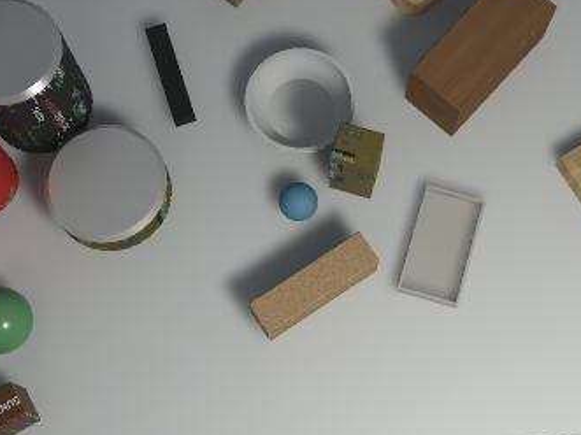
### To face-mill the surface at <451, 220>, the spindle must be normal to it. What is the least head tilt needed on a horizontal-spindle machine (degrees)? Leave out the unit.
90

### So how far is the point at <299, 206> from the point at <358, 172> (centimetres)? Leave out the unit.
5

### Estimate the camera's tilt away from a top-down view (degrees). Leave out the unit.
14

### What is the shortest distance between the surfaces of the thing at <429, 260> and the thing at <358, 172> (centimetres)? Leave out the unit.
4

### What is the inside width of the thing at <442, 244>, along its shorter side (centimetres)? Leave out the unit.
4

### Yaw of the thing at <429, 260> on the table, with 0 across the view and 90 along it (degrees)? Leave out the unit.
73

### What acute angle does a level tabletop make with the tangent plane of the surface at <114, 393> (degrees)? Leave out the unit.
0

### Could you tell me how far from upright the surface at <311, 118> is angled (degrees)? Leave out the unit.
90

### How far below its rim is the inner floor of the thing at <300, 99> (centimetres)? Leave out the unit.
2

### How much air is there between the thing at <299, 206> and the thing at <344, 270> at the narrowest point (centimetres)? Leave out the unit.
3

